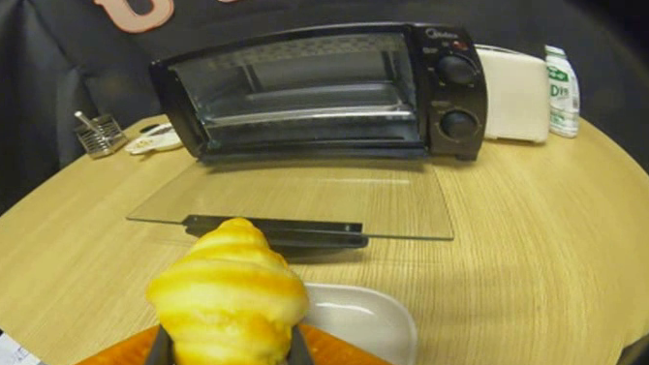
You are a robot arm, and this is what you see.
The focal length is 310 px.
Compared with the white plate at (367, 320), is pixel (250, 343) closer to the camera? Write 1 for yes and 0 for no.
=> 1
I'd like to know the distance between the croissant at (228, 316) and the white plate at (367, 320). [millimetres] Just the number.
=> 102
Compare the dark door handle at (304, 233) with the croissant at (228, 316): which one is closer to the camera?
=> croissant
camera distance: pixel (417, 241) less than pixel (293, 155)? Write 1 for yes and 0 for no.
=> 1
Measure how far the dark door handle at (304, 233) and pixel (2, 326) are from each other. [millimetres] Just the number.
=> 371
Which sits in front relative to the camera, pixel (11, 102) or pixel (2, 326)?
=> pixel (2, 326)
